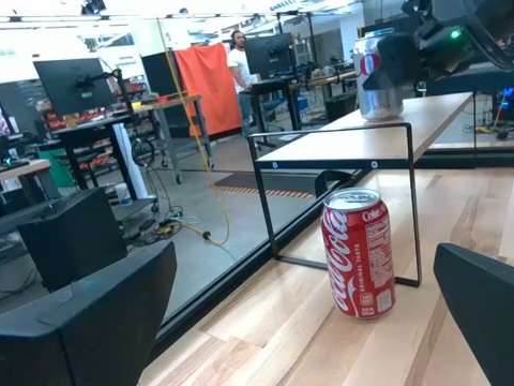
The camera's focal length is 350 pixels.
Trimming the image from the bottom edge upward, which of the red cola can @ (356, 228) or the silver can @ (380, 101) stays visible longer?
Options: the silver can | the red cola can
the silver can
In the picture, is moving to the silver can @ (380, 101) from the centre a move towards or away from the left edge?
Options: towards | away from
away from
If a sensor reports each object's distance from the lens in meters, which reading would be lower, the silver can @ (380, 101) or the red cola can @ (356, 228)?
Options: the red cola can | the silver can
the red cola can
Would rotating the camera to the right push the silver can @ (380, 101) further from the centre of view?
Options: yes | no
no
